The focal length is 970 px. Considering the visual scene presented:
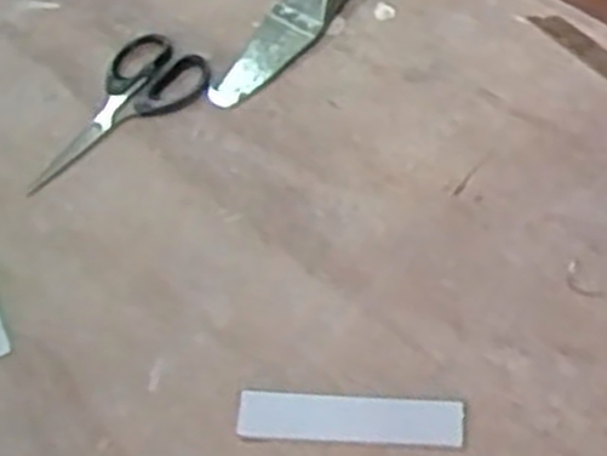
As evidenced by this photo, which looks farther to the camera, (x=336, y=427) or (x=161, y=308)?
(x=161, y=308)

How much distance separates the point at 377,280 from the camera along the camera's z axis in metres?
0.514

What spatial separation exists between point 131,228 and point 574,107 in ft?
0.873

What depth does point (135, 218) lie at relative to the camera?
551 mm

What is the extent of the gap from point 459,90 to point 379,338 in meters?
0.173

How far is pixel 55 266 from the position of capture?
538 millimetres

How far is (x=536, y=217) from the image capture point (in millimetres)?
526

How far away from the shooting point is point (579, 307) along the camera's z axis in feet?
1.622

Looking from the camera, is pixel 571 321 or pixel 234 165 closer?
pixel 571 321

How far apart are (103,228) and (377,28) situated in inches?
8.54

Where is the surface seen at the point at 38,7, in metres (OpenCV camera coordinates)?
(-0.179, -0.148, 0.656)

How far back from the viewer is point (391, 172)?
55.3 centimetres

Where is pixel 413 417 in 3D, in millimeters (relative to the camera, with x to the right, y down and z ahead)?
(53, 92, 466)

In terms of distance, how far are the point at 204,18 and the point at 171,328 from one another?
0.763ft

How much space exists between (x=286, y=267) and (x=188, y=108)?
130 mm

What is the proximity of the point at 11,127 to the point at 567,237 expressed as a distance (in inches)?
13.33

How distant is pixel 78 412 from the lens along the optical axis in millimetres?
483

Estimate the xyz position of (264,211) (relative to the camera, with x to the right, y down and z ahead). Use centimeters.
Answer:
(-2.2, -0.9, 54.3)

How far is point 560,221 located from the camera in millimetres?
522

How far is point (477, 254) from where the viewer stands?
0.517m
